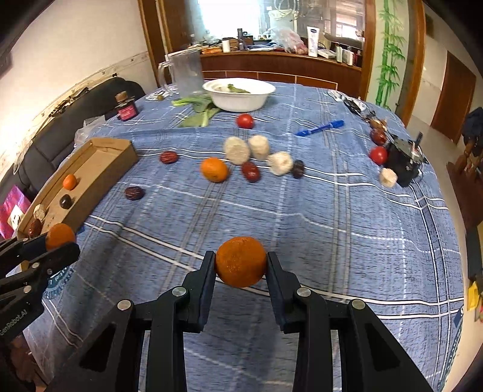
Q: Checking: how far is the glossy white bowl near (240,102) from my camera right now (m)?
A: 0.319 meters
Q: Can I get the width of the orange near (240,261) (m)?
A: 0.031 meters
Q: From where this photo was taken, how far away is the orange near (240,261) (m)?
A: 0.105 meters
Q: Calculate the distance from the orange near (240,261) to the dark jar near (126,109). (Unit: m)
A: 0.546 meters
